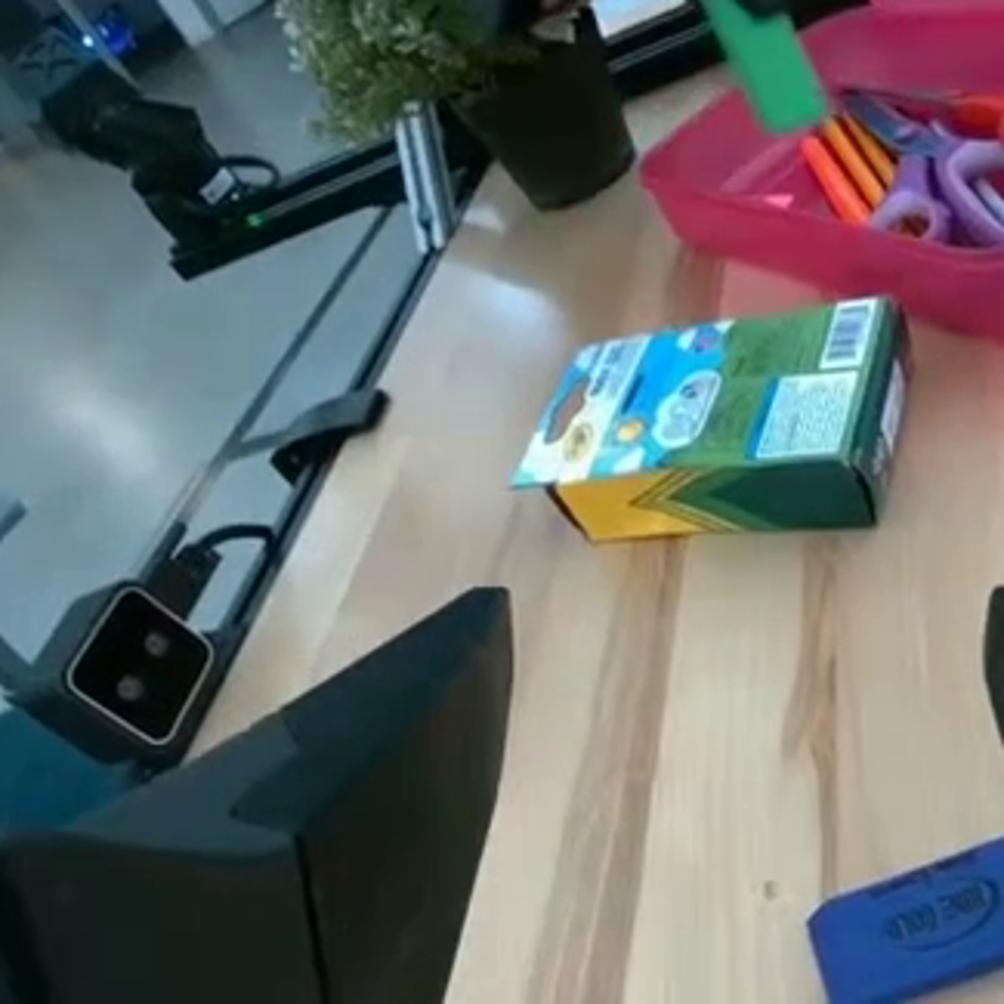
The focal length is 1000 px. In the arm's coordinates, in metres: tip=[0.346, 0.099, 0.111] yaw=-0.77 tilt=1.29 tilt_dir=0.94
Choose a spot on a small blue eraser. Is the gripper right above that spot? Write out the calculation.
Small blue eraser: at (965, 915)
Where the gripper would land: below the picture
Error right in the picture ≈ -0.001 m
Error up in the picture ≈ 0.020 m
Picture right, in the arm's axes = (cos(yaw), sin(yaw)) = (cos(-0.77), sin(-0.77)) = (0.718, -0.696)
Picture up, in the arm's axes = (-sin(yaw), cos(yaw)) = (0.696, 0.718)
Move = error right · picture right + error up · picture up = -0.001 · (0.718, -0.696) + 0.020 · (0.696, 0.718) = (0.013, 0.015) m
Goal = tip + move = (0.346, 0.099) + (0.013, 0.015) = (0.359, 0.114) m
Distance to move = √(0.013² + 0.015²) = 0.01985 m
Lined up (within 0.02 m)? 0.01985 < 0.02, so yes
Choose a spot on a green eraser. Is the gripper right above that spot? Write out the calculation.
Green eraser: at (758, 35)
Where the gripper would land: below the picture
Error right in the picture ≈ 0.019 m
Error up in the picture ≈ 0.219 m
Picture right, in the arm's axes = (cos(yaw), sin(yaw)) = (cos(-0.77), sin(-0.77)) = (0.718, -0.696)
Picture up, in the arm's axes = (-sin(yaw), cos(yaw)) = (0.696, 0.718)
Move = error right · picture right + error up · picture up = 0.019 · (0.718, -0.696) + 0.219 · (0.696, 0.718) = (0.166, 0.144) m
Goal = tip + move = (0.346, 0.099) + (0.166, 0.144) = (0.512, 0.243) m
Distance to move = √(0.166² + 0.144²) = 0.220 m
Lined up (within 0.02 m)? 0.220 ≥ 0.02, so no
